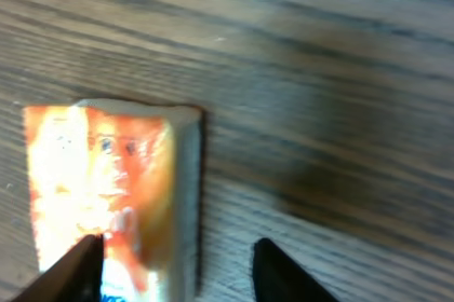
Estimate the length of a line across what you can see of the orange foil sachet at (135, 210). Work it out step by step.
Real size ≈ 5.4 cm
Edge pixels: (31, 210), (197, 210)
Size in the image = 197 − 31 = 166 px
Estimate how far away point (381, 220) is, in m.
0.100
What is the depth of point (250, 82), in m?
0.106
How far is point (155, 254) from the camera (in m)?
0.102
